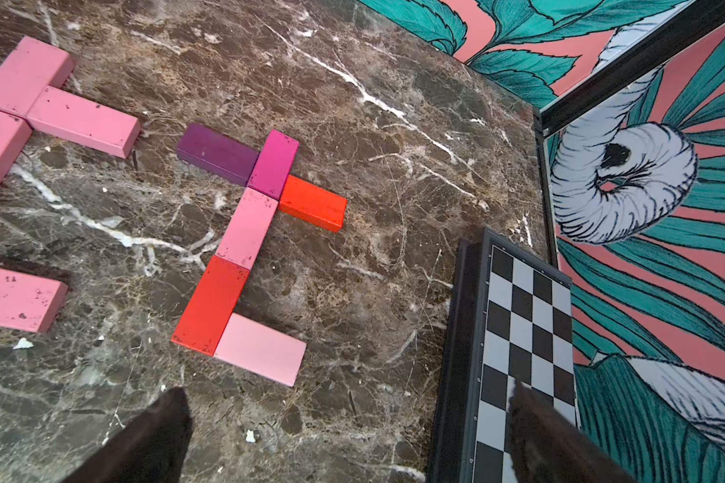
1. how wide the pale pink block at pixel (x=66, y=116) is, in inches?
approximately 1.3 inches
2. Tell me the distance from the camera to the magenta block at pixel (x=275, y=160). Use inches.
approximately 11.5 inches
